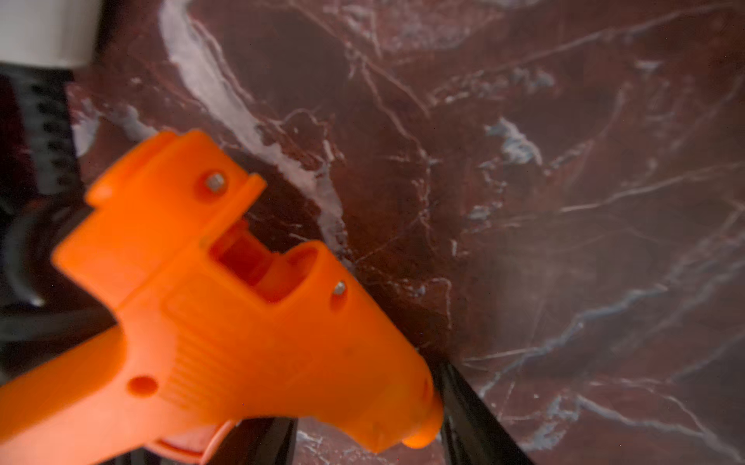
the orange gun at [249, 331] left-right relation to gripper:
Left.
